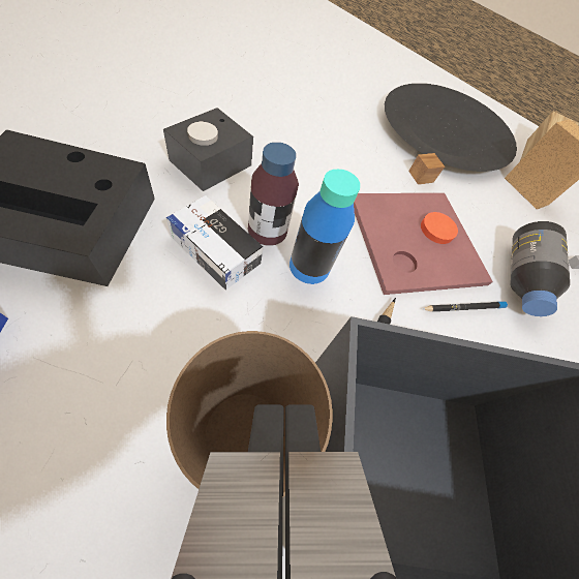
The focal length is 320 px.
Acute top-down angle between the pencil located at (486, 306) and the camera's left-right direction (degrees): 8
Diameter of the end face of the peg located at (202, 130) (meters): 0.03
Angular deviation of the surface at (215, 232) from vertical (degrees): 90
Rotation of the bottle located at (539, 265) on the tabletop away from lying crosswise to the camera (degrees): 67
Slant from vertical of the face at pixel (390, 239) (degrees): 90
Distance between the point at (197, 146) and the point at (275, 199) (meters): 0.13
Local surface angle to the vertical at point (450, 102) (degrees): 73
